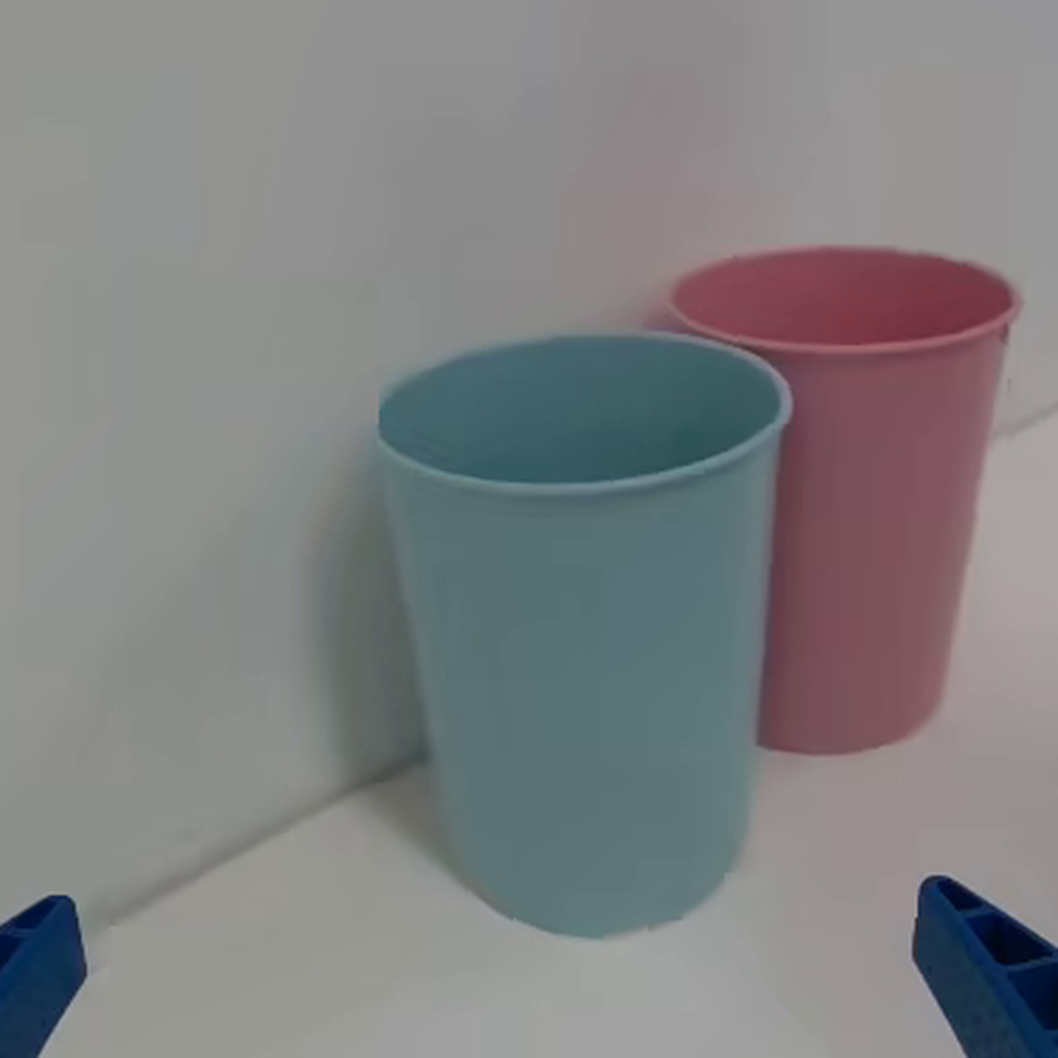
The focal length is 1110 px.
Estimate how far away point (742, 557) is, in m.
0.410
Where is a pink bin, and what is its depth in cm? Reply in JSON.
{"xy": [868, 495], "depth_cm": 49.7}
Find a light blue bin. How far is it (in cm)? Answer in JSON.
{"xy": [585, 630], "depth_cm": 39.8}
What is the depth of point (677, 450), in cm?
50.4
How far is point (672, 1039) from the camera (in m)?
0.433
